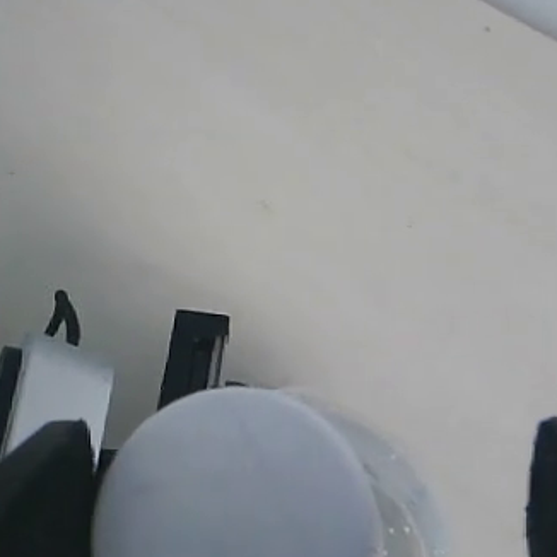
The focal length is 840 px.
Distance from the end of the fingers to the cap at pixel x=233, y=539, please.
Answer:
1.8 cm
